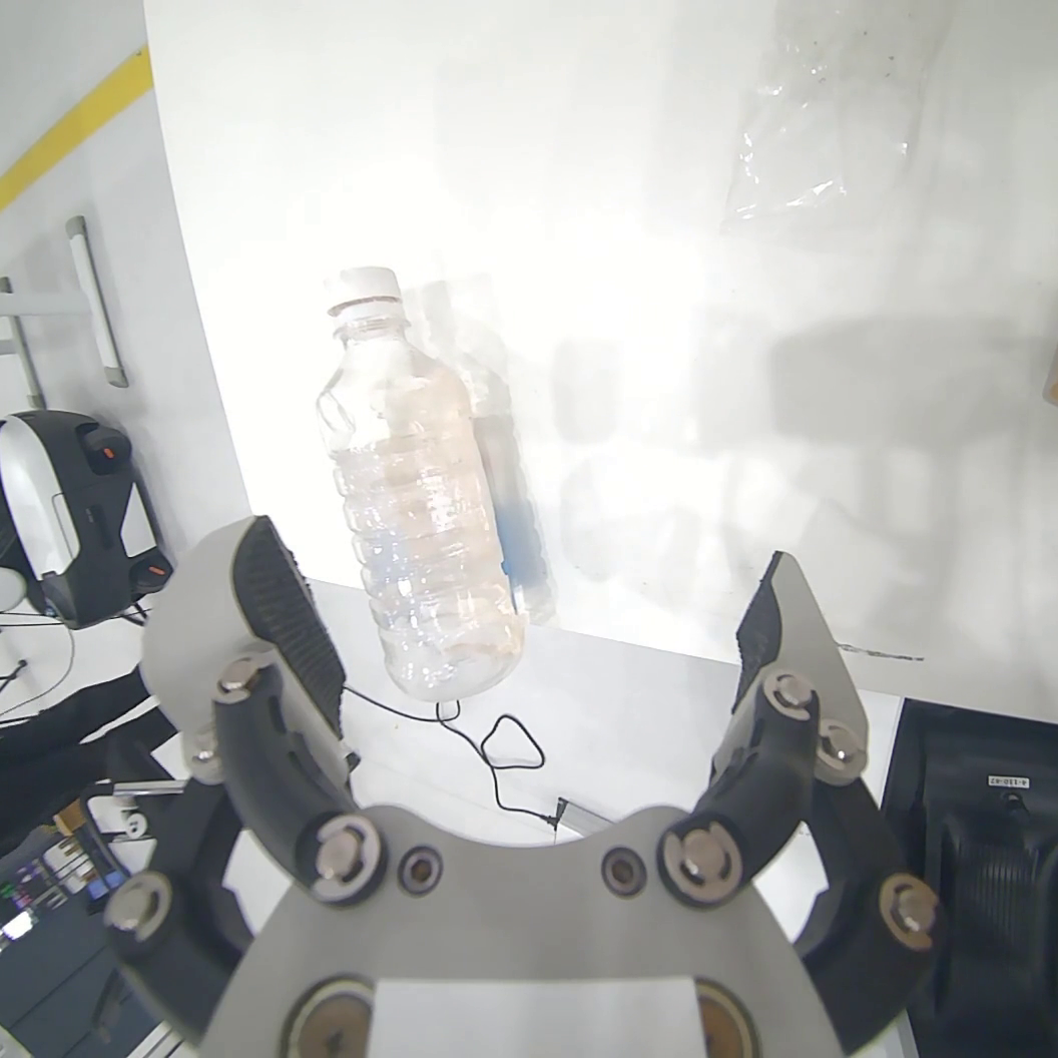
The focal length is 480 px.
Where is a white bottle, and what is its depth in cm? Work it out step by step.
Position in the image: (396, 409)
Endpoints: (359, 267), (465, 697)
Apparent size = sqrt((465 - 359)^2 + (697 - 267)^2) = 443 px
Real size: about 18.0 cm
Depth = focal length * real size / apparent size = 480 * 18.0 / 443 = 19.5 cm
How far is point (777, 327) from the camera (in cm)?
16.1
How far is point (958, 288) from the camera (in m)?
0.136
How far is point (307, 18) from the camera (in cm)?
19.7
